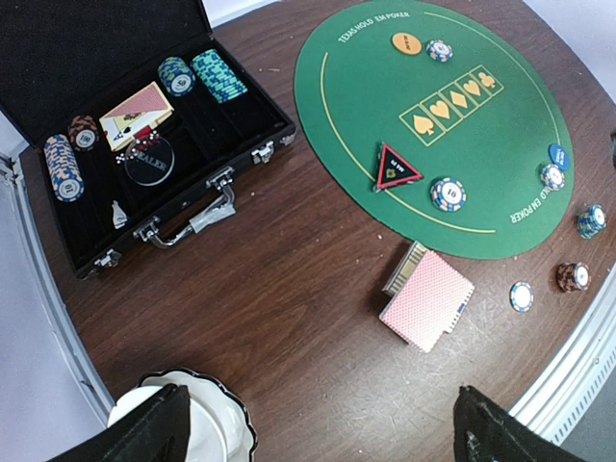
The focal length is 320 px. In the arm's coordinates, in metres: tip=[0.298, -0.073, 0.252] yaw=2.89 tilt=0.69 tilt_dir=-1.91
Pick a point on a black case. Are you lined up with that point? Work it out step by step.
Black case: at (88, 39)
Spot straight below the gripper: (302, 350)
Offset right in the image ~ -0.277 m
Offset up in the image ~ 0.335 m
Image right, in the arm's axes = (cos(yaw), sin(yaw)) = (cos(2.89), sin(2.89)) = (-0.969, 0.249)
Image up, in the arm's axes = (-sin(yaw), cos(yaw)) = (-0.249, -0.969)
Move = offset right * image right + offset up * image up = -0.277 * (-0.969, 0.249) + 0.335 * (-0.249, -0.969) = (0.185, -0.394) m
Target = tip + move = (0.298, -0.073) + (0.185, -0.394) = (0.483, -0.467) m
Distance to move = sqrt(0.185**2 + (-0.394)**2) = 0.435 m
Lined up (within 0.02 m)? 0.435 >= 0.02, so no
